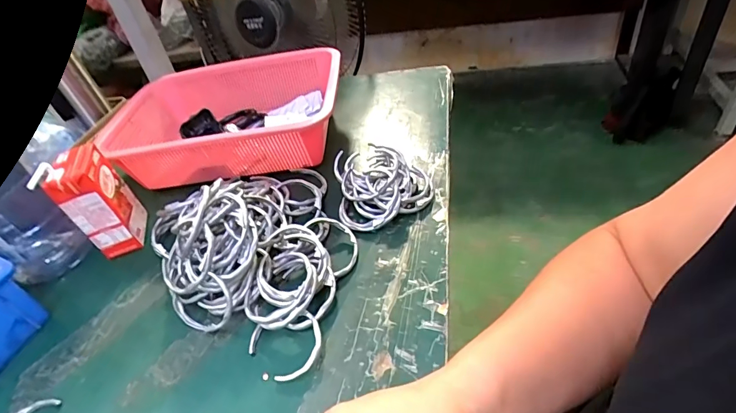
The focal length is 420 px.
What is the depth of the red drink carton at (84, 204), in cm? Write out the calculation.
Edges: (42, 163), (139, 249)
Real span ≈ 14.1 cm
Apparent span = √((139 - 42)² + (249 - 163)²) = 130 px
Distance = focal length × real span / apparent span = 420 × 14.1 / 130 = 45.6 cm
